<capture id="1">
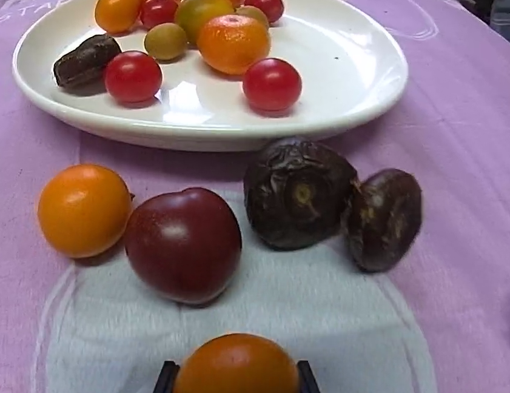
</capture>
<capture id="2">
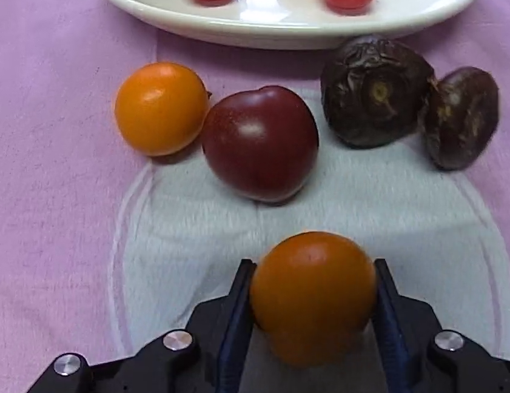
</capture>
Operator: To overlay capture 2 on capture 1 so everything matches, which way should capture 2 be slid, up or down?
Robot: Down
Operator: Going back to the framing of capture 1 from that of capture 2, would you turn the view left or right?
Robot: Right
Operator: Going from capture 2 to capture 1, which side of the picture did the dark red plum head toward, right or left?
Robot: Left
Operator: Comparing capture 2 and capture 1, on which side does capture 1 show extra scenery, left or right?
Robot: Right
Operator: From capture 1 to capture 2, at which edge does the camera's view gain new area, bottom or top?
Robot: Bottom
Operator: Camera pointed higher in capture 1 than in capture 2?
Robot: Yes
